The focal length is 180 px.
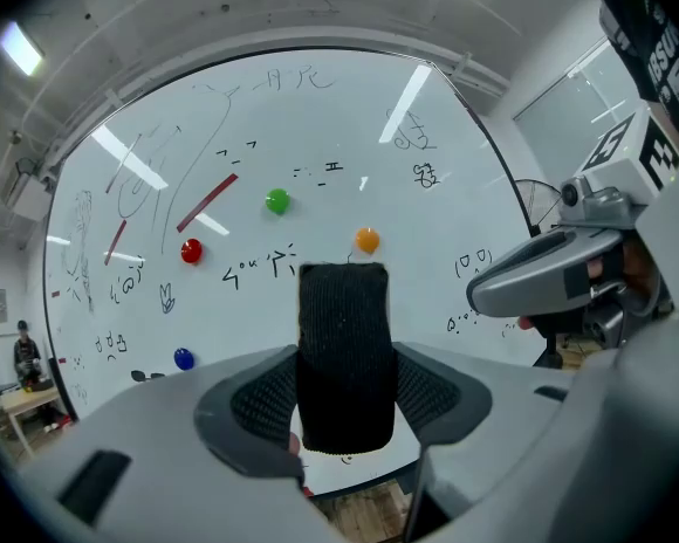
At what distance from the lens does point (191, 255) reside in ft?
0.585

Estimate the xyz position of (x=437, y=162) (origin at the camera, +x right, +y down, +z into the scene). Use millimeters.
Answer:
(169, -188, 249)

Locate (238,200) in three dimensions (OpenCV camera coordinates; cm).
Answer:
(-13.0, -8.9, 19.9)

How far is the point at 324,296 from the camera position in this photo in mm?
88

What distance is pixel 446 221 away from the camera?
240 mm

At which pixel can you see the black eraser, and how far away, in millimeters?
(345,355), 80 millimeters

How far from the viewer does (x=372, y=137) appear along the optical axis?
23.4 centimetres

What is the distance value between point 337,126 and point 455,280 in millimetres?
299

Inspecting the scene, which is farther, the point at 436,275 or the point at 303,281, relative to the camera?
the point at 436,275

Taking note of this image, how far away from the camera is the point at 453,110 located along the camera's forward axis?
10.94 inches

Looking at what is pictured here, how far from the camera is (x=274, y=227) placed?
203mm

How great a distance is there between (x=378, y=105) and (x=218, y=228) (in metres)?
0.340

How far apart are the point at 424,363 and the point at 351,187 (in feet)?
0.716

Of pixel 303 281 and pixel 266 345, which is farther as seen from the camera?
pixel 266 345

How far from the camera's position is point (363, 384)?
79mm

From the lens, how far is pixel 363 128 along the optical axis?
233mm

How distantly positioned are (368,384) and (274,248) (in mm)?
174

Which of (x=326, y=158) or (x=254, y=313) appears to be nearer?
(x=254, y=313)
